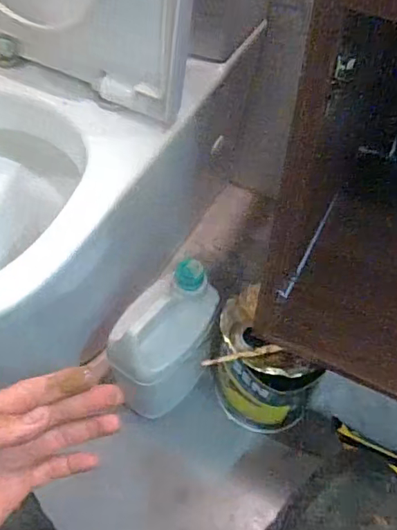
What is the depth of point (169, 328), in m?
0.716
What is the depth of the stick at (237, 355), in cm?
66.0
